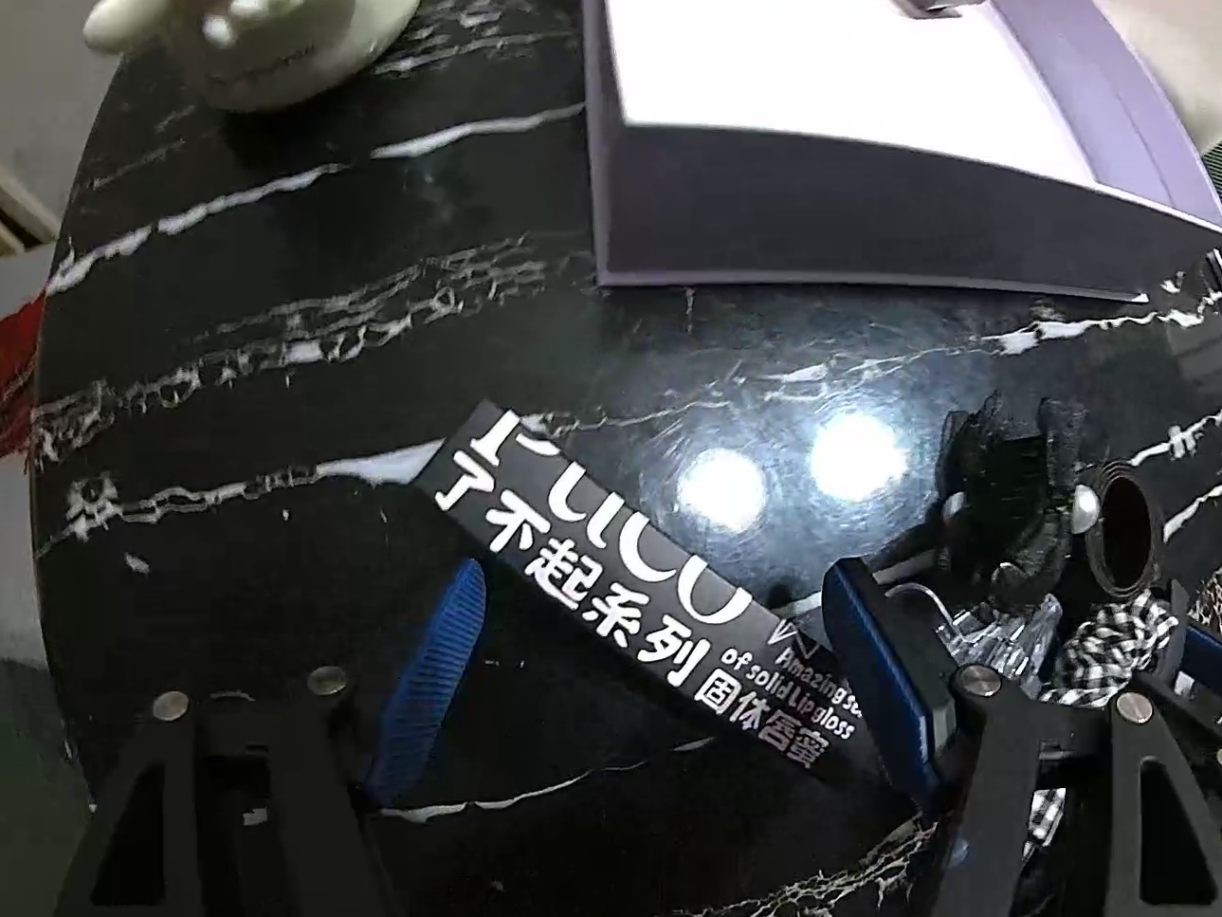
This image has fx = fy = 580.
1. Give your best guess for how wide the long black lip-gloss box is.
2.7 centimetres
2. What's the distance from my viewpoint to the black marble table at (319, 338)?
13.6 centimetres
